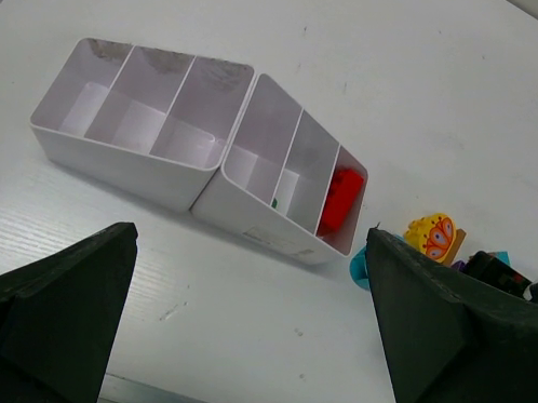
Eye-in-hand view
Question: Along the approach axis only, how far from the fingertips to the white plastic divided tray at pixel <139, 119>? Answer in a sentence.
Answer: The white plastic divided tray at pixel <139, 119> lies ahead of the gripper tips, along the gripper axis, by 233 millimetres.

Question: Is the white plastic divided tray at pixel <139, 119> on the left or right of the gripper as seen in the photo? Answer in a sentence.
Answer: Compared with the jaws, the white plastic divided tray at pixel <139, 119> is off to the left.

